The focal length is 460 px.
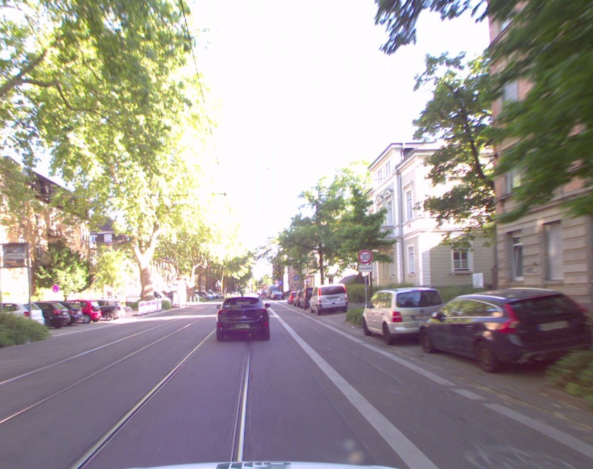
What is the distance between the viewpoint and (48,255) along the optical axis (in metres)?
43.9

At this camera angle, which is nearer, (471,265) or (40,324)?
(40,324)

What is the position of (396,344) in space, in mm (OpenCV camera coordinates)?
(2895, 3228, 13605)

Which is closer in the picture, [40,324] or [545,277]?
[545,277]

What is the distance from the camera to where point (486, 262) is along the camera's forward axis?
30.6 meters

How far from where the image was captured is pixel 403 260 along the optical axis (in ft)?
111

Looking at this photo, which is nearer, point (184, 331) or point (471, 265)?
point (184, 331)

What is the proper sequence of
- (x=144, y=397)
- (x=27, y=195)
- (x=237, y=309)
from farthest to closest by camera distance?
(x=27, y=195) > (x=237, y=309) > (x=144, y=397)

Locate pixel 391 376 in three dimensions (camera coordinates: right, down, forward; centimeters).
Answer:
(173, 262, 853)

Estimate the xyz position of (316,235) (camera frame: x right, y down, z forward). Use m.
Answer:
(1.27, 0.22, 34.29)

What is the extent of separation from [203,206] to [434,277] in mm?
23514

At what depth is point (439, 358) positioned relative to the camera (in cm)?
1069

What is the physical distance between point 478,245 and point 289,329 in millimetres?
17071

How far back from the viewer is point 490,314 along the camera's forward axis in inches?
355

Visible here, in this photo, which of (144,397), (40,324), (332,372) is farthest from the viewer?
(40,324)

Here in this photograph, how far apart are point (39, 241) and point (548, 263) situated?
45.9 metres

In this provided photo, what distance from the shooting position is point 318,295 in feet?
94.1

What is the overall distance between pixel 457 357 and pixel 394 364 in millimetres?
1743

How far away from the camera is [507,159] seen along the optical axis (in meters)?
7.87

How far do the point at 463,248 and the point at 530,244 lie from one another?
785 cm

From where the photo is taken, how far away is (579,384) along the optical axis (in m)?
6.73

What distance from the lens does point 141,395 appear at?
657 cm

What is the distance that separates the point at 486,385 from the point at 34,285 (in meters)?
47.1
